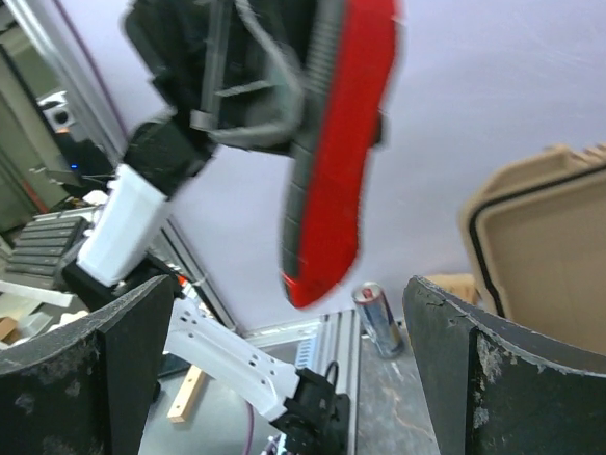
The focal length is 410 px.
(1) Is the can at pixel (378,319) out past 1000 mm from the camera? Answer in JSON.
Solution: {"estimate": false}
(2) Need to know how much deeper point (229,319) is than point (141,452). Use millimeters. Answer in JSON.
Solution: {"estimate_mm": 165}
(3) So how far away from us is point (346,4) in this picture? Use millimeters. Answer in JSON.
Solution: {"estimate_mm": 143}
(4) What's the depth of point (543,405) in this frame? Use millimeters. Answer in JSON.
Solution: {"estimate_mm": 69}
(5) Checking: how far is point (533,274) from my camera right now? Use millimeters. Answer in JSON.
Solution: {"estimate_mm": 316}
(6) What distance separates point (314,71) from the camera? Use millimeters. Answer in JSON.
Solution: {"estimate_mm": 157}
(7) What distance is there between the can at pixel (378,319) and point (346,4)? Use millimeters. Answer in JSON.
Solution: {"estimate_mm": 596}
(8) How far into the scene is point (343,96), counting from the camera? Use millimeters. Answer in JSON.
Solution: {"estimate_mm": 157}
